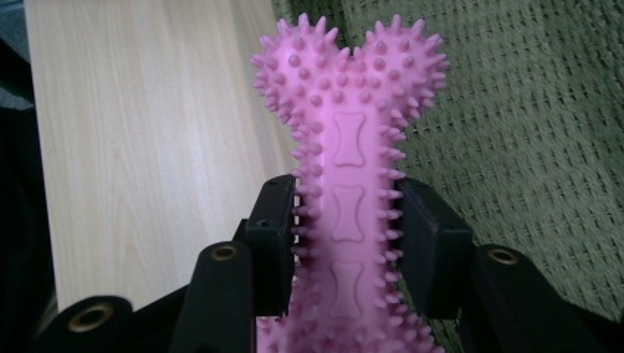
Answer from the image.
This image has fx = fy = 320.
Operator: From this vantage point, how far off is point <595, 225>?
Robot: ~249 mm
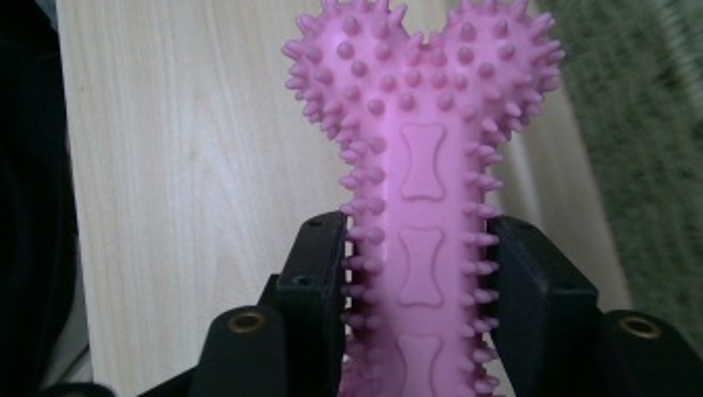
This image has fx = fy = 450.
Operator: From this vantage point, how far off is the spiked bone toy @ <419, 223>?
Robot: ~76 mm
